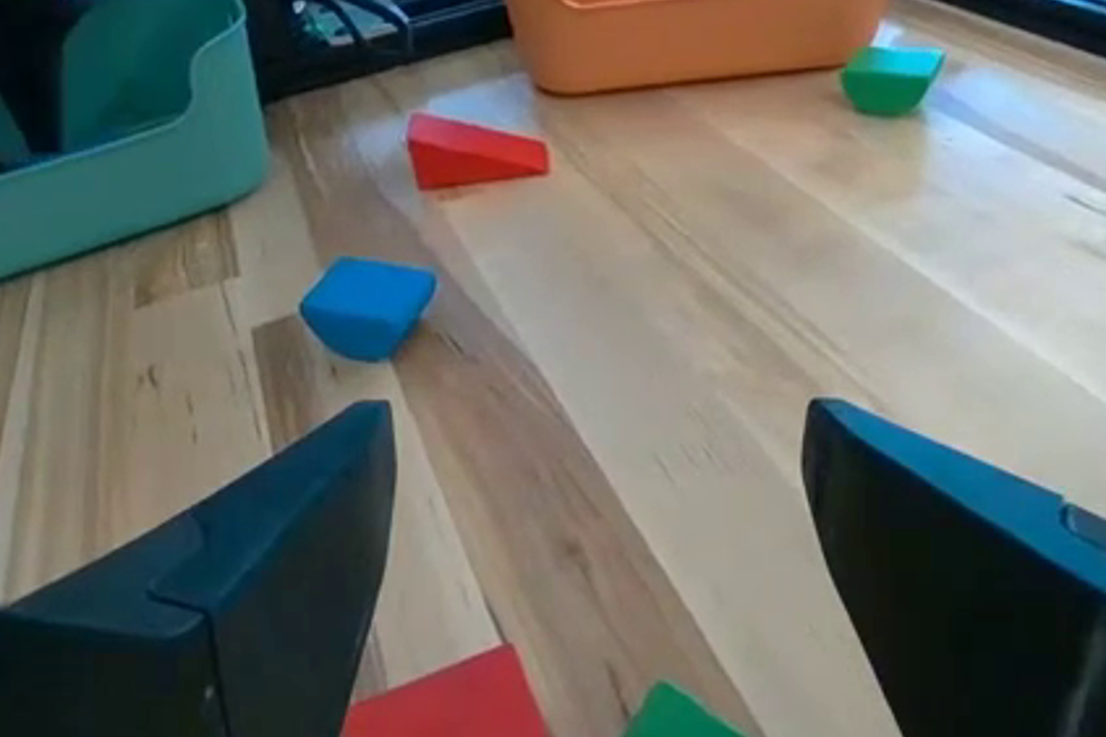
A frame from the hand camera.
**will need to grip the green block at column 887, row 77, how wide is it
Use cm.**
About 4cm.

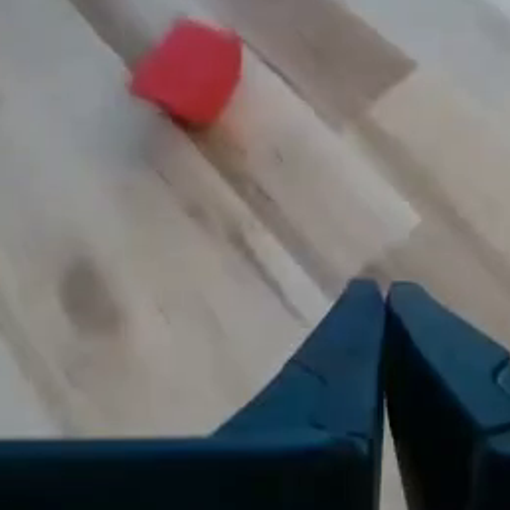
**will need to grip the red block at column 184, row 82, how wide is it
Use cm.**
About 3cm.

